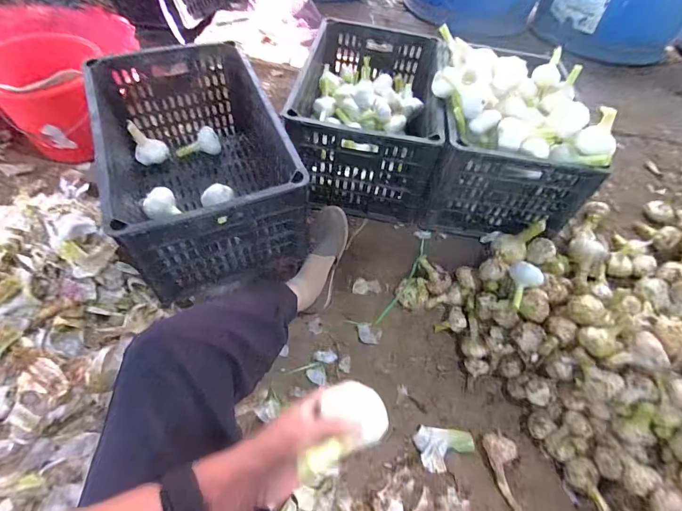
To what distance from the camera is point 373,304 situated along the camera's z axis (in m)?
0.83

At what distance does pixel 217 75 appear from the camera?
795 millimetres

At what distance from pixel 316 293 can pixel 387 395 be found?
0.25 meters

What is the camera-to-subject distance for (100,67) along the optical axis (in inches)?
27.09

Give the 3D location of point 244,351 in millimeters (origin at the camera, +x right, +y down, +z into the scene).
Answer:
(-135, 133, 503)

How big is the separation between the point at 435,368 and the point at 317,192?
1.490 feet

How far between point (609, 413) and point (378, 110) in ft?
2.45

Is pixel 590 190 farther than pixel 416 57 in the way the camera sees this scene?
No

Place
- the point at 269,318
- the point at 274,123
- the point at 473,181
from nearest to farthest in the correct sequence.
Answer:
the point at 269,318 → the point at 274,123 → the point at 473,181

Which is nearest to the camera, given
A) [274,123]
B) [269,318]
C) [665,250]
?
[269,318]

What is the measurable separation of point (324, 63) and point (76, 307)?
78.1 centimetres

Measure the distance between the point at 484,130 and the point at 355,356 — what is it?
51.7cm

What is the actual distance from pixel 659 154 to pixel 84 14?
180.7 cm

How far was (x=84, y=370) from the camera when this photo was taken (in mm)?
591

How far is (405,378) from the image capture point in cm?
74.8

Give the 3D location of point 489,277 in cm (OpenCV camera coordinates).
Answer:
(30.8, 4.5, 74.8)

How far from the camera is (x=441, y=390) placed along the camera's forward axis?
29.25 inches

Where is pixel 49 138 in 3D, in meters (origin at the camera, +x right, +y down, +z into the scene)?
(-0.740, -0.297, 0.917)

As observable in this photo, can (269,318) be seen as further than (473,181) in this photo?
No

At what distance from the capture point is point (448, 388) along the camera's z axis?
747 millimetres

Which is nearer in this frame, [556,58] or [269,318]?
[269,318]

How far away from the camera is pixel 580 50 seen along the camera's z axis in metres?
1.42

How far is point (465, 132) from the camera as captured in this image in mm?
706
